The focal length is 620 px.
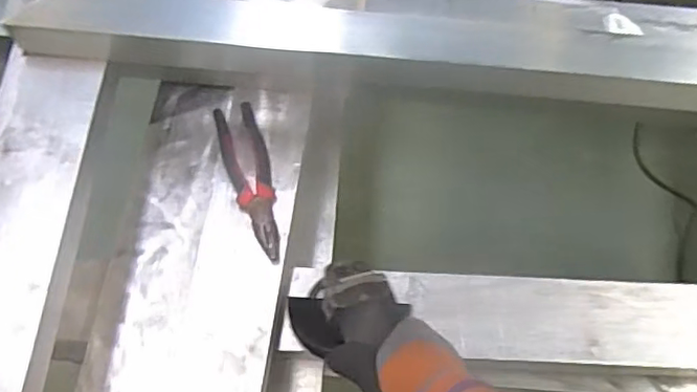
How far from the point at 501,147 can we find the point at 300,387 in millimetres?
907

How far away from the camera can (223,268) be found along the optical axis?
2.324ft

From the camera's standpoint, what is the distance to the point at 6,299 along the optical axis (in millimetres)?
549

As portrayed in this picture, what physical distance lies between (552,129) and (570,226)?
239 millimetres

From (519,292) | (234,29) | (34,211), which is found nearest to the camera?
(34,211)

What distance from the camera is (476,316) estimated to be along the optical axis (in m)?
0.736

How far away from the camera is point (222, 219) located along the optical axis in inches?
28.54

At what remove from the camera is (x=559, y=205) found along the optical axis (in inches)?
59.11

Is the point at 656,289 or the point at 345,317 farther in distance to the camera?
the point at 656,289

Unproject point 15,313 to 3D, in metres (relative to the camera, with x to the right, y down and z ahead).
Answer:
(-0.291, 0.103, 0.544)

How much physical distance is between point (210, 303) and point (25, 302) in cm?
20.1

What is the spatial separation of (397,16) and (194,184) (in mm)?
310

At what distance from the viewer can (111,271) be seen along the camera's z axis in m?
0.712

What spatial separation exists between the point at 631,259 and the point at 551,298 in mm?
807

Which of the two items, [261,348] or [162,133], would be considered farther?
[162,133]

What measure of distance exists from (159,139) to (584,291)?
0.551 m

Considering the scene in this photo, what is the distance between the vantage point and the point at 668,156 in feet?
4.557

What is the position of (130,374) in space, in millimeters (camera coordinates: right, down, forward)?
(-239, 195, 681)

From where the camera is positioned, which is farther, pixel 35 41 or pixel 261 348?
pixel 261 348

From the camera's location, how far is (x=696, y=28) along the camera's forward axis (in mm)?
702

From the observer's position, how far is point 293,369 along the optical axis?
81.1 cm

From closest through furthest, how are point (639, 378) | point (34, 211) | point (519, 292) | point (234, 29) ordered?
point (34, 211) < point (234, 29) < point (519, 292) < point (639, 378)

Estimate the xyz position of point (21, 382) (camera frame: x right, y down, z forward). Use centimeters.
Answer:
(-27.9, 15.9, 53.1)
